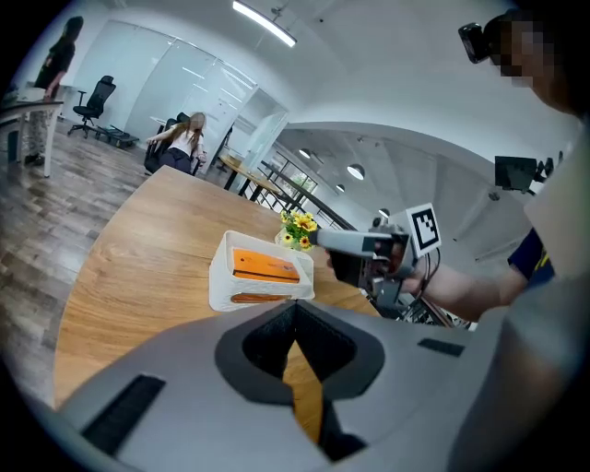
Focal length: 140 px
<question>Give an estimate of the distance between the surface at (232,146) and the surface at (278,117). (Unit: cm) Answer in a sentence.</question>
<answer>The direct distance between the surface at (232,146) and the surface at (278,117) works out to 160.6 centimetres.</answer>
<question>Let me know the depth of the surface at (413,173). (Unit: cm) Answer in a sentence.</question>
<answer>Looking through the camera, the surface at (413,173) is about 264.4 centimetres away.</answer>
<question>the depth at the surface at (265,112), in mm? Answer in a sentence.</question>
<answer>The surface at (265,112) is at a depth of 3068 millimetres.</answer>
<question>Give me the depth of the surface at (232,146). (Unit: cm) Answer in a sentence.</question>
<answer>The surface at (232,146) has a depth from the camera of 352.5 centimetres.</answer>
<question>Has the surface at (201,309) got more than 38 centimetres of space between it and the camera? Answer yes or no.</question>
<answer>No.</answer>
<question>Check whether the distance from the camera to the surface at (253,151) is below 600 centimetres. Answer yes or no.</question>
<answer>Yes.</answer>
